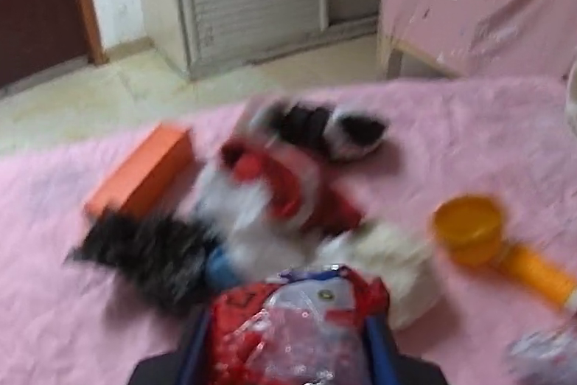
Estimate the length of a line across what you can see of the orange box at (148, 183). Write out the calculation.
Physical size: about 3.2 cm
Opposite edges: (125, 160), (162, 196)
Apparent size = sqrt((162 - 125)^2 + (196 - 160)^2) = 52 px
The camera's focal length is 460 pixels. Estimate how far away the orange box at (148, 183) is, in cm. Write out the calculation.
Distance = focal length * physical size / apparent size = 460 * 3.2 / 52 = 28.3 cm
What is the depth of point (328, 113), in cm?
28.0
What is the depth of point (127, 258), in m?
0.20
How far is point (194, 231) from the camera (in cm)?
20.7
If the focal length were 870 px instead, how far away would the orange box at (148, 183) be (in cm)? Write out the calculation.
Distance = focal length * physical size / apparent size = 870 * 3.2 / 52 = 53.5 cm
